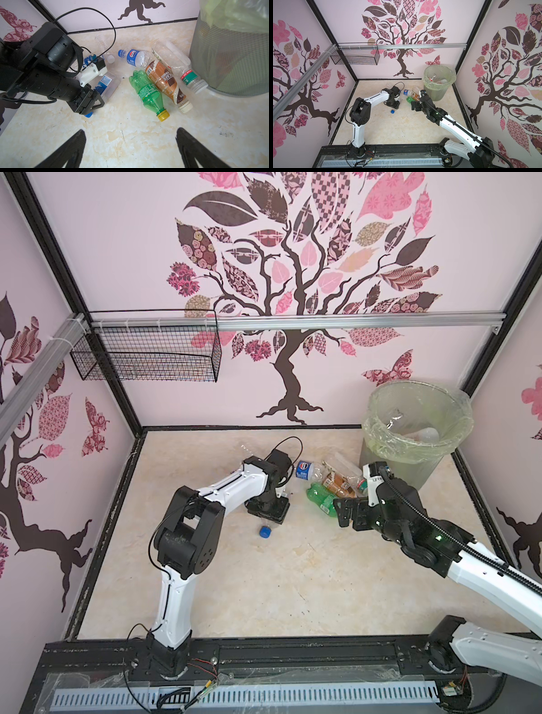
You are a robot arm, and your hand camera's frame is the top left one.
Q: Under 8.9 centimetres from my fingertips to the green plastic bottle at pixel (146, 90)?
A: no
